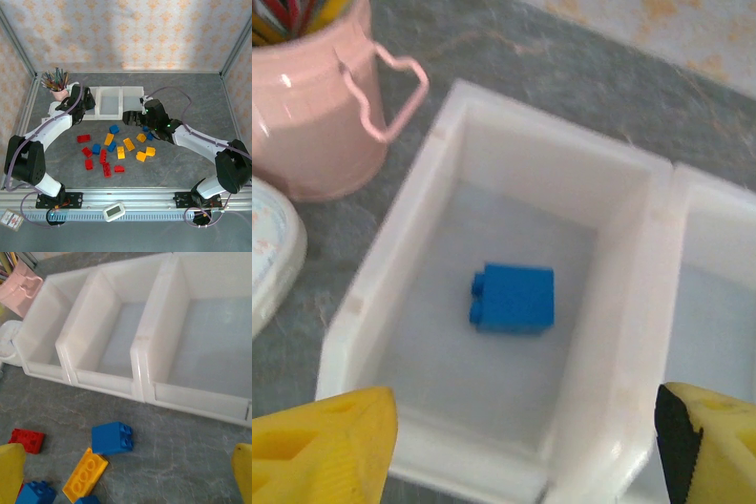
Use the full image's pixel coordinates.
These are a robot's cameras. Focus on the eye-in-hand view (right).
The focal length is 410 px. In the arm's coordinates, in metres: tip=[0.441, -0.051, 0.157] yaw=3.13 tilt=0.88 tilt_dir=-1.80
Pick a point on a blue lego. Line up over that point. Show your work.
Blue lego: at (513, 299)
Where the gripper would land: (460, 418)
Gap right in the image ≈ 0.022 m
Gap up in the image ≈ 0.058 m
Image right, in the arm's axes = (cos(yaw), sin(yaw)) = (cos(3.13), sin(3.13)) = (-1.000, 0.012)
Image up, in the arm's axes = (-sin(yaw), cos(yaw)) = (-0.012, -1.000)
Move = gap right * image right + gap up * image up = 0.022 * (-1.000, 0.012) + 0.058 * (-0.012, -1.000) = (-0.023, -0.058) m
New position = tip + move = (0.441, -0.051) + (-0.023, -0.058) = (0.418, -0.109) m
Length of the move = sqrt((-0.023)^2 + (-0.058)^2) = 0.062 m
Lined up before moving (within 0.02 m)? 0.062 >= 0.02, so no
